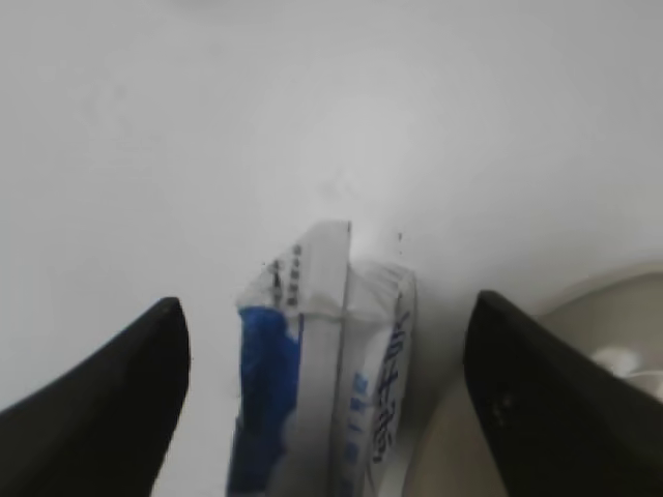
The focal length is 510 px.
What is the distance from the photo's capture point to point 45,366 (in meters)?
0.253

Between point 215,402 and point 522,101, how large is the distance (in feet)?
0.609

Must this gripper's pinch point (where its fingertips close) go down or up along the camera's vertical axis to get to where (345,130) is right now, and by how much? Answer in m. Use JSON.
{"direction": "up", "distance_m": 0.067}

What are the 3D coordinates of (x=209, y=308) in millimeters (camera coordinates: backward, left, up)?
(-233, 57, -36)

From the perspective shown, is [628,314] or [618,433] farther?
[628,314]

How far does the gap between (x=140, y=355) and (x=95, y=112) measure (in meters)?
0.182

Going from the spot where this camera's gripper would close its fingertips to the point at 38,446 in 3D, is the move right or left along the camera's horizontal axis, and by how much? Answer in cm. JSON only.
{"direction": "left", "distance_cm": 3.6}

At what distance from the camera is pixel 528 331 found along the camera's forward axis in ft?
0.319

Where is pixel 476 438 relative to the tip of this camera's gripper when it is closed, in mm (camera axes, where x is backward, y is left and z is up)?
(-79, -57, -56)

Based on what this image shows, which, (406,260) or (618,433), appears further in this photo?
(406,260)

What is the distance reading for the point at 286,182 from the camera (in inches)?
8.75

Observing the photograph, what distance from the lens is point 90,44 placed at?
238 millimetres

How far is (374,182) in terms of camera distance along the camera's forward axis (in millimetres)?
215

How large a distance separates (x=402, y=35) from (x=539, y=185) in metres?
0.082

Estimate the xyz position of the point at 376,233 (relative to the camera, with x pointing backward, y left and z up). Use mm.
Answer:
(-216, -18, -2)

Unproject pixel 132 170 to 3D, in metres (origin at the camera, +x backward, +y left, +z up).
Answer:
(-0.238, 0.094, 0.028)

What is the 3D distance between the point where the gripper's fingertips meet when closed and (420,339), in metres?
0.104

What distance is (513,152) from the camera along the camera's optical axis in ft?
0.664

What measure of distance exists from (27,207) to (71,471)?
0.720ft

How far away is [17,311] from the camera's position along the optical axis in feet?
0.836

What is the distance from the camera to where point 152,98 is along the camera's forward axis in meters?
0.233

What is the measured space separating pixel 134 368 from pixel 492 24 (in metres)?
0.182

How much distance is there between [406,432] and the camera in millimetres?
219

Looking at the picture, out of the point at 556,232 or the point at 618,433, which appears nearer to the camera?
the point at 618,433
